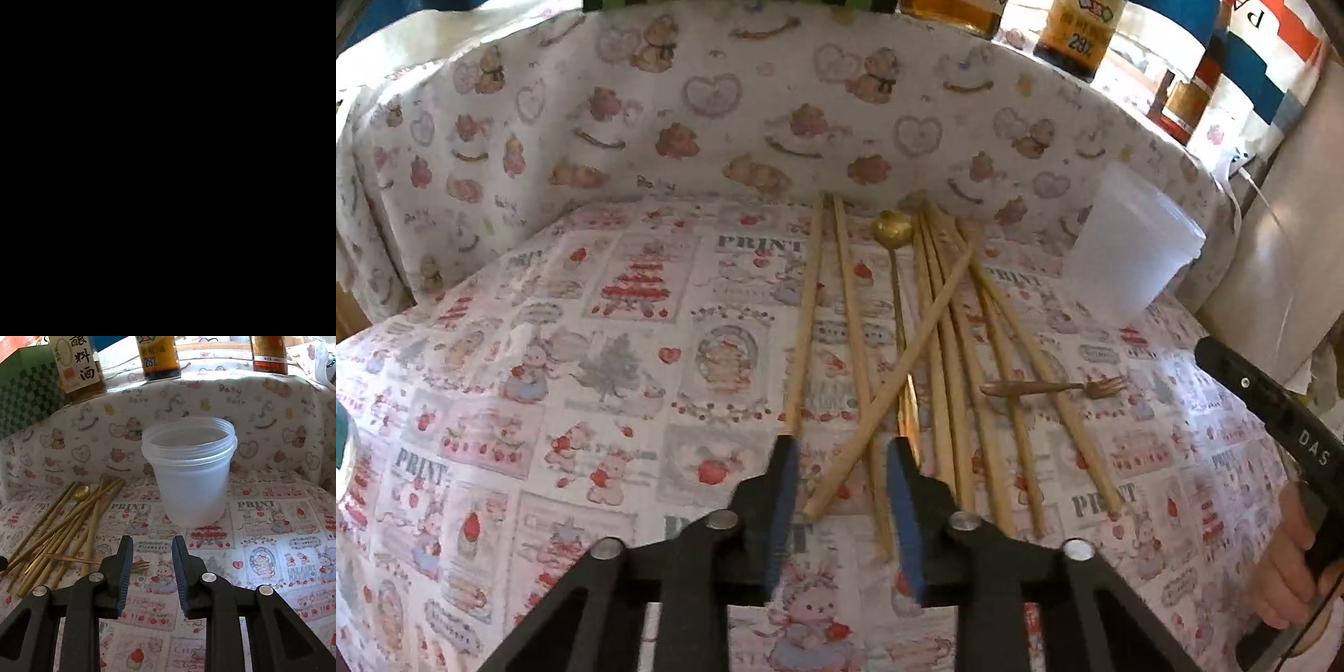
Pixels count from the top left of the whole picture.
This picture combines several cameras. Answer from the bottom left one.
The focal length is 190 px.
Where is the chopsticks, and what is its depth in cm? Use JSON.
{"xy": [67, 525], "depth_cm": 25.5}
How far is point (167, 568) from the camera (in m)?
0.177
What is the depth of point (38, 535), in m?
0.251
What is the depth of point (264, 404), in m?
0.209
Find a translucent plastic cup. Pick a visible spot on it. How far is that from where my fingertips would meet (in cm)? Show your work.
Where the fingertips would meet: at (154, 544), depth ≈ 12.9 cm
Translucent plastic cup: at (191, 472), depth ≈ 16.0 cm
Ahead = object depth − fingertip depth = 16.0 − 12.9 = 3.1 cm
Right of the fingertips ≈ 3.2 cm
Down from the fingertips ≈ -5.4 cm
Distance = √(ahead² + right² + down²) = √(3.1² + 3.2² + (-5.4)²) = 7.0 cm
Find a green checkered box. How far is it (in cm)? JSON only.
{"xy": [23, 391], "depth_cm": 21.4}
